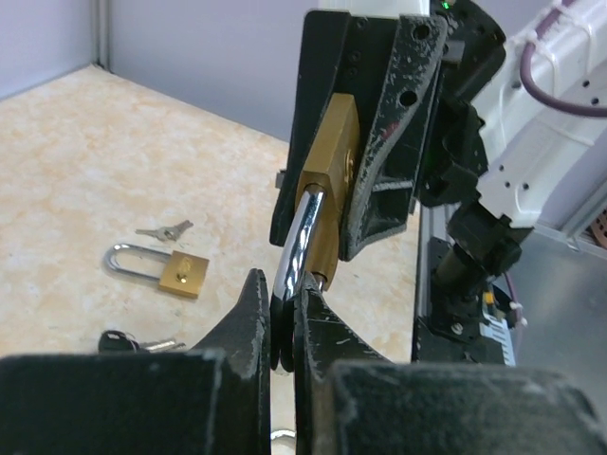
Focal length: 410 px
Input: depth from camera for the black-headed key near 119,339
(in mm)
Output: 374 mm or so.
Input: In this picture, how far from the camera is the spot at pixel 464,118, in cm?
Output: Roughly 30.2 cm.
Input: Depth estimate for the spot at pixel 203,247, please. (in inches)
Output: It's about 20.5 in away.
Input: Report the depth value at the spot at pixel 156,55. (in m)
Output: Somewhere near 0.832 m.
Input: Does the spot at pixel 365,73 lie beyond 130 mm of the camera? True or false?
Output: true
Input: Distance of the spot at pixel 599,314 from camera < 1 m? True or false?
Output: true
